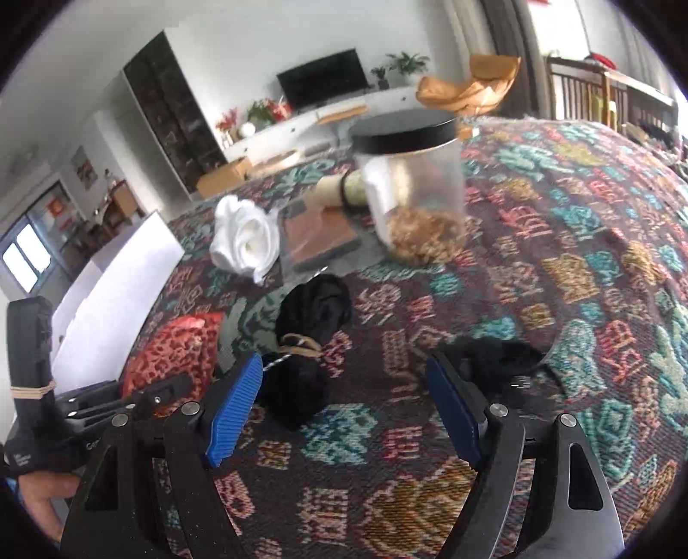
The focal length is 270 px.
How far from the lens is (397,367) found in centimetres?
16.8

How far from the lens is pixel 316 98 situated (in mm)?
2301

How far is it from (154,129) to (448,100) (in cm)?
338.4

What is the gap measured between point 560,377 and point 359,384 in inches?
5.35

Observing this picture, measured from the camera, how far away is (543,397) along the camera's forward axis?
0.374 feet

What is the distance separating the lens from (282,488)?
0.418 ft

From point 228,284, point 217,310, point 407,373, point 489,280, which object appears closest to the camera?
point 407,373

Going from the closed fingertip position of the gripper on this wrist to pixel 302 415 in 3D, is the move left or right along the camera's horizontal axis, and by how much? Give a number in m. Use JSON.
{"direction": "left", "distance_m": 0.026}

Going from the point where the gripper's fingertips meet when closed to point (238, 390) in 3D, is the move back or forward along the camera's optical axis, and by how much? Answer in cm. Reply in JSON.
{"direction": "back", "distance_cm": 4.4}

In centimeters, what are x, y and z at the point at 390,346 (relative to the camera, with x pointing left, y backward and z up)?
(-3.5, -18.0, -4.3)

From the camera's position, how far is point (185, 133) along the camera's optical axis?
2.450 metres

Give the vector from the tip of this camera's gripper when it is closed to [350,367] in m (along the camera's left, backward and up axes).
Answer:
(-0.005, -0.050, -0.021)

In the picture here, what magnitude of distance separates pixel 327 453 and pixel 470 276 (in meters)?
0.168

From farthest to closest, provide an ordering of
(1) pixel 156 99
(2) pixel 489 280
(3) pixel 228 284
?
(1) pixel 156 99 → (3) pixel 228 284 → (2) pixel 489 280

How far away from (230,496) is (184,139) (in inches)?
141.25

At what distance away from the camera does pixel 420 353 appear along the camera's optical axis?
0.551ft

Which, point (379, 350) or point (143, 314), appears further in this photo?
point (143, 314)

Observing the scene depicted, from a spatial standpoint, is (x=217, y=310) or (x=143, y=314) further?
(x=143, y=314)

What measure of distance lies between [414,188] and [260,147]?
2981 millimetres

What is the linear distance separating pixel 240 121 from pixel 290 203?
2.966m

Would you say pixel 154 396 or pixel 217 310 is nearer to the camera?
pixel 154 396

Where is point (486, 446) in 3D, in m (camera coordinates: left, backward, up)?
(-0.041, -0.057, -0.046)

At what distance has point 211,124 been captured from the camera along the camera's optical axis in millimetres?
2390

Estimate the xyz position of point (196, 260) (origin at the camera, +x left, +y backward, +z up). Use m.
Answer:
(0.234, -0.384, 0.038)

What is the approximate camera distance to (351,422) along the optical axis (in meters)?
0.150

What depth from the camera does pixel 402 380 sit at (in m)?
0.160

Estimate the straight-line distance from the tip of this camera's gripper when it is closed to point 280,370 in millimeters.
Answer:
48
